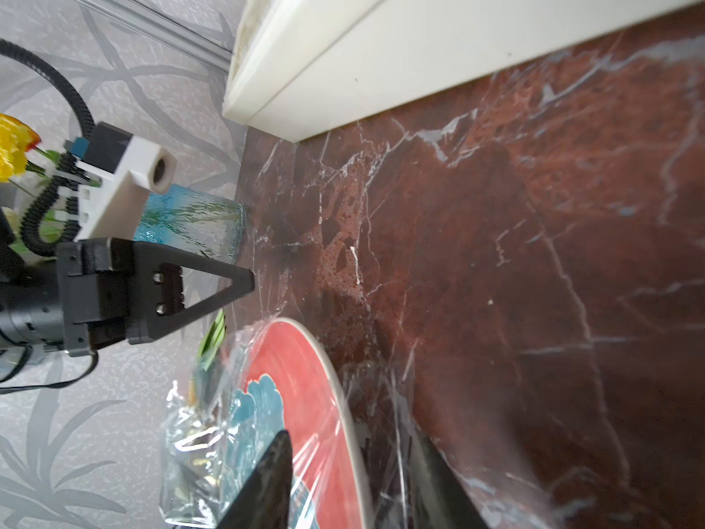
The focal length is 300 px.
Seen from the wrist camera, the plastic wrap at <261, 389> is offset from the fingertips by 73 mm to the left.
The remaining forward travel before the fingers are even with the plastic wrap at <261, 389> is 117 mm.
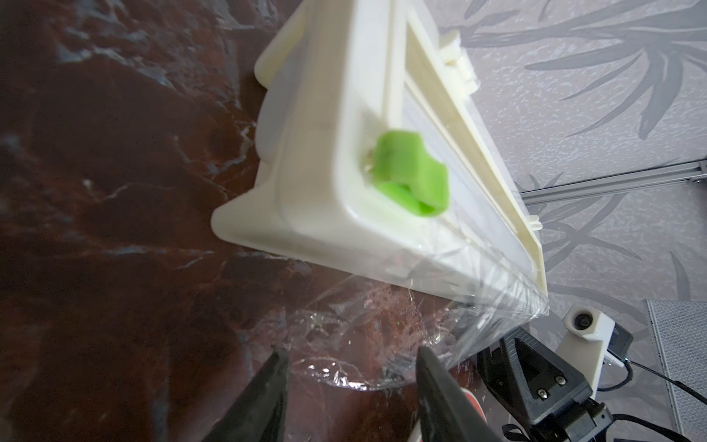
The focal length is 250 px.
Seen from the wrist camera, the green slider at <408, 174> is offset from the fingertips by 11 mm to the right.
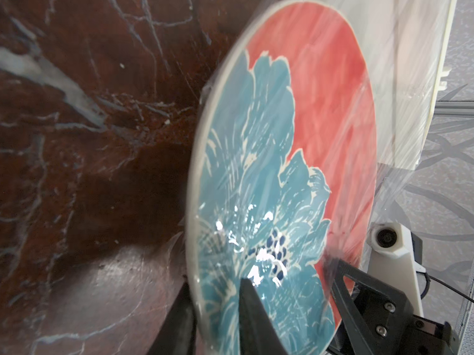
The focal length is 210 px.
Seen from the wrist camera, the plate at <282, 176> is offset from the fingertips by 42 mm to the right.
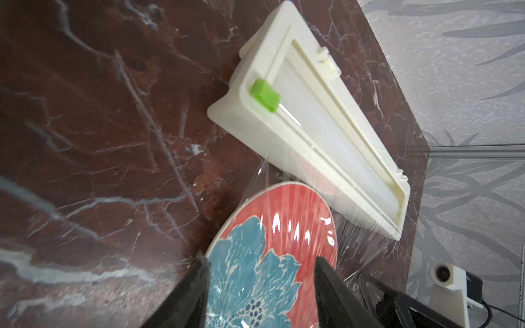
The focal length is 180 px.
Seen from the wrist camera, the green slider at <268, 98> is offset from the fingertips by 5 mm to the right.
